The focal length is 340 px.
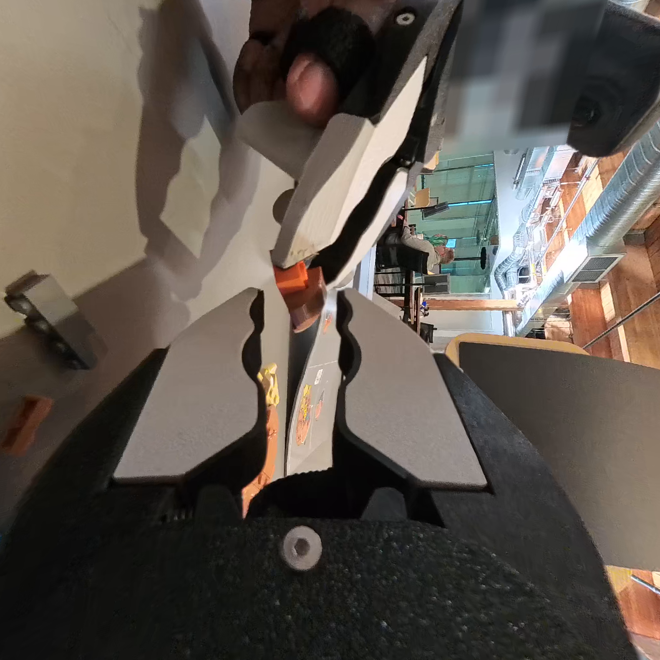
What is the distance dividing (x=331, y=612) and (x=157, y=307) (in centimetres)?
13.3

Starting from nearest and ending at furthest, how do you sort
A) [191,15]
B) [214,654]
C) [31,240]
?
[214,654] → [31,240] → [191,15]

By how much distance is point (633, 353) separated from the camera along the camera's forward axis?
162.07 inches

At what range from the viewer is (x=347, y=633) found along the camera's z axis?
0.147ft

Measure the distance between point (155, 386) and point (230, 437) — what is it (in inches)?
0.99

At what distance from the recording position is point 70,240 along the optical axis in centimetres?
10.4

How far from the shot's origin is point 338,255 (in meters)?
0.157

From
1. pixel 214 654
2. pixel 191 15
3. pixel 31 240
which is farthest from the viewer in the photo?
pixel 191 15

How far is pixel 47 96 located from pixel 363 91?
0.102 meters

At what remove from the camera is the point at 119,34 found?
11.7cm

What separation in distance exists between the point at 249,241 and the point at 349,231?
0.090 meters

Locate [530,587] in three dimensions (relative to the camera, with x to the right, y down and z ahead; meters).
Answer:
(0.028, 0.036, 0.052)

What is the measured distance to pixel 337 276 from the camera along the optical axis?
0.154 meters

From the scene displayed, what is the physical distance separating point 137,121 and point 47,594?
153 mm

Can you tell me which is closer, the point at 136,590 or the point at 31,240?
the point at 136,590

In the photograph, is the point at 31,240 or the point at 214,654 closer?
the point at 214,654

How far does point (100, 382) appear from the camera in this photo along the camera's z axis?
0.386ft

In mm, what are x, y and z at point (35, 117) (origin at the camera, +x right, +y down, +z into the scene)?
(-90, -65, 91)

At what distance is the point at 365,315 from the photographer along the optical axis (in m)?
0.112

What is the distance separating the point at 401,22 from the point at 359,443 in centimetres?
13.4

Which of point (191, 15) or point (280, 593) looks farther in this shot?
point (191, 15)

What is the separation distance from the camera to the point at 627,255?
439.2 cm

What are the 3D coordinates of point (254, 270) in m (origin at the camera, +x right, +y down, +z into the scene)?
(-0.054, -0.043, 0.228)
